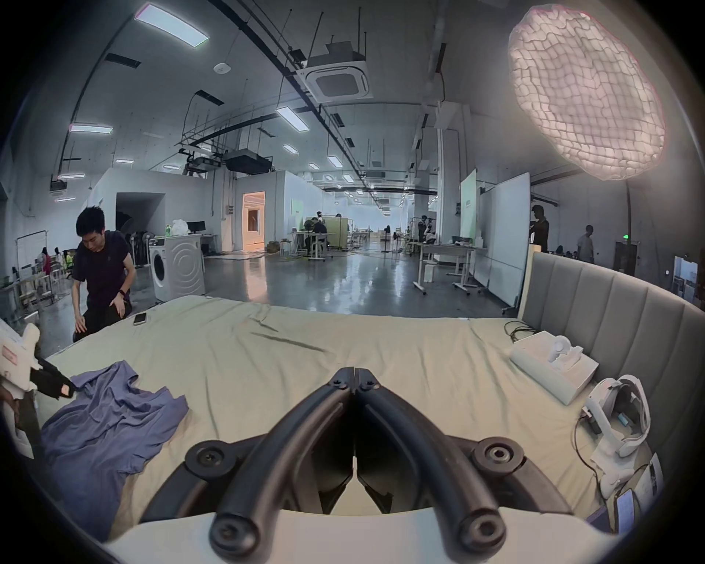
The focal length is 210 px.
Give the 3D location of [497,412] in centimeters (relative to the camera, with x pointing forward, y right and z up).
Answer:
(35.1, 34.1, -30.5)

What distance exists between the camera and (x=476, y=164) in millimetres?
5088

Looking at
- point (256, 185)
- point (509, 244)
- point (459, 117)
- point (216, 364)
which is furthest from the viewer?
point (256, 185)

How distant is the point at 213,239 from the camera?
654.2cm

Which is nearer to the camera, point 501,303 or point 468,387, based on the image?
point 468,387

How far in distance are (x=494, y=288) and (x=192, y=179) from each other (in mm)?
9174

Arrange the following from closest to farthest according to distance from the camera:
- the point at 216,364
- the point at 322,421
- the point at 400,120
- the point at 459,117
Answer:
1. the point at 322,421
2. the point at 216,364
3. the point at 459,117
4. the point at 400,120

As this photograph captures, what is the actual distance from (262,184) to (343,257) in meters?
4.218

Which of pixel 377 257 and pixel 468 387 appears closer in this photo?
pixel 468 387

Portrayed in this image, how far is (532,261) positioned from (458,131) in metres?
6.205

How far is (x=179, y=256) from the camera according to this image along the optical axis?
1.991 metres

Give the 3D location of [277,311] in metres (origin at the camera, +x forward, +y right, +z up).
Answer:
(0.942, -0.354, -0.138)

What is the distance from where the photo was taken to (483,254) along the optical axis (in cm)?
337.3

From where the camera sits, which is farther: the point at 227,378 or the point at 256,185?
the point at 256,185

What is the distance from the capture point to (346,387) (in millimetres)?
86

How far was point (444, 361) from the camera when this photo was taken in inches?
23.04

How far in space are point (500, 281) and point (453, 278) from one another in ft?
4.936

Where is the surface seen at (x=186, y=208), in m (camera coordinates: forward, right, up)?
(5.410, -5.691, 2.536)

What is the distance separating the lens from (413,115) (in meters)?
4.998

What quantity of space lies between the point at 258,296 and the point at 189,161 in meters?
6.340

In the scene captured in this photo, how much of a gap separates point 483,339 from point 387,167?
26.330ft

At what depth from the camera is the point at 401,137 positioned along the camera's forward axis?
19.963 ft

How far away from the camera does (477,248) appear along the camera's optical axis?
9.877ft
